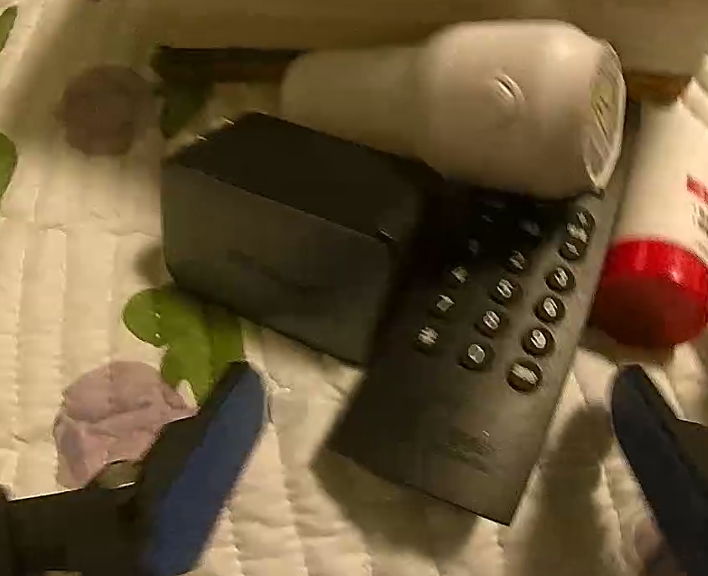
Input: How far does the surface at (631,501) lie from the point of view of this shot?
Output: 11.0 cm.
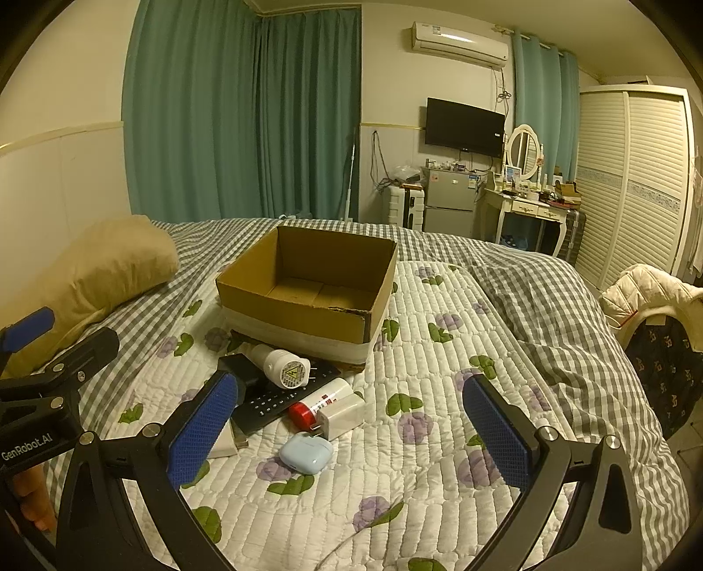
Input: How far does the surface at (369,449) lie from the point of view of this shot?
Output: 26.0 cm.
